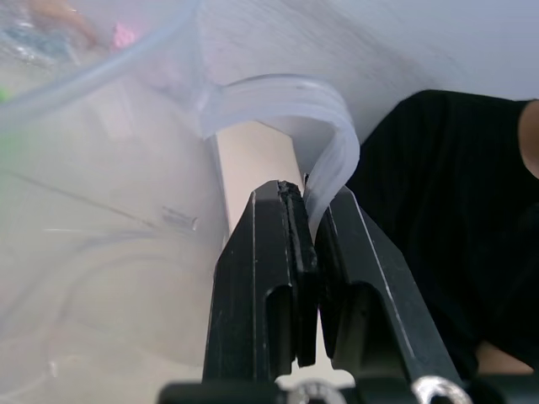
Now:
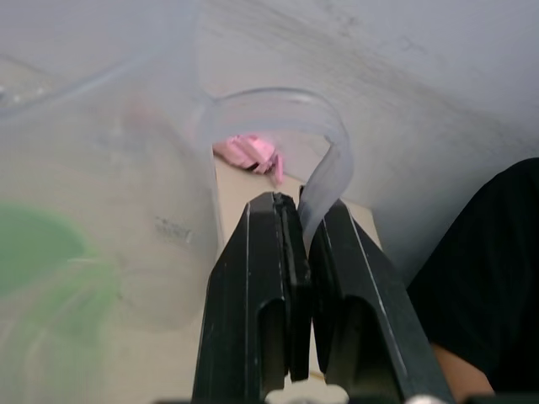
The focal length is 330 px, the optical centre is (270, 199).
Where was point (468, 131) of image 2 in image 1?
[378, 66]
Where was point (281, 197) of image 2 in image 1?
on the gripper
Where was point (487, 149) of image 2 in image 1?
[393, 85]
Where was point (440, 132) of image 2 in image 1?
[355, 65]
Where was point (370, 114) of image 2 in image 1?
[292, 40]
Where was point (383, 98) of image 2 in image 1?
[305, 26]
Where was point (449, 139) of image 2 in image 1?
[362, 72]
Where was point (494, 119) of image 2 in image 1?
[400, 57]
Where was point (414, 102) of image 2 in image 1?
[333, 32]
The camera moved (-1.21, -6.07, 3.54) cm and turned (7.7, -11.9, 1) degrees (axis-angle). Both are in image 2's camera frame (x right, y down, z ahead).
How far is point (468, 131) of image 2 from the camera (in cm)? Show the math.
Same point in image 1: (378, 66)
Lens distortion: small
Without the rotation = (378, 66) rotated by (-7.7, 11.9, -1) degrees = (451, 103)
Shift in y = 103 - 131 = -28 px
Pixels from centre = 103 - 199 = -96 px
Depth = (focal length × move down - pixels from centre × move ahead) / shift = (330 × (-6.07) - (-96) × 3.54) / (-28) = (-2003.1 - (-339.84)) / (-28) = -1663.26 / (-28) = 59.4 cm
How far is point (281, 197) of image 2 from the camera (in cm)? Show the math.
Same point in image 1: it moves with the camera, so can't triangulate
Depth by eye ≈ 7.8 cm
